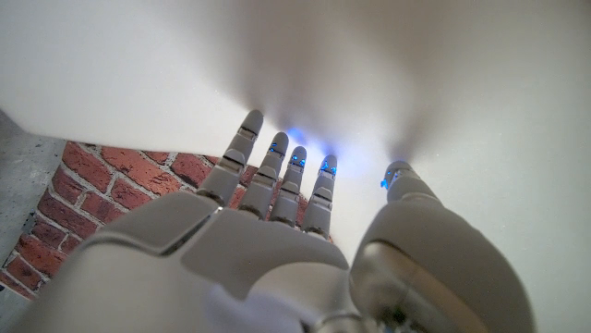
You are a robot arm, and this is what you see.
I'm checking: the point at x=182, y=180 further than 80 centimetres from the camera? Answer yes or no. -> No.
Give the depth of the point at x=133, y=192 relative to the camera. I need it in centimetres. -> Maybe 47.9 centimetres.
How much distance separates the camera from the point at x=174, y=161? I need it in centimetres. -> Roughly 46.3 centimetres from the viewpoint.
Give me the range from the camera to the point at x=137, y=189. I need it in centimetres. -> Approximately 47.7 centimetres.
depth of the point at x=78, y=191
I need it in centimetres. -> Maybe 48.4 centimetres.
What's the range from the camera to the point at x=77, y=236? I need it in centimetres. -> It's roughly 50.7 centimetres from the lens.
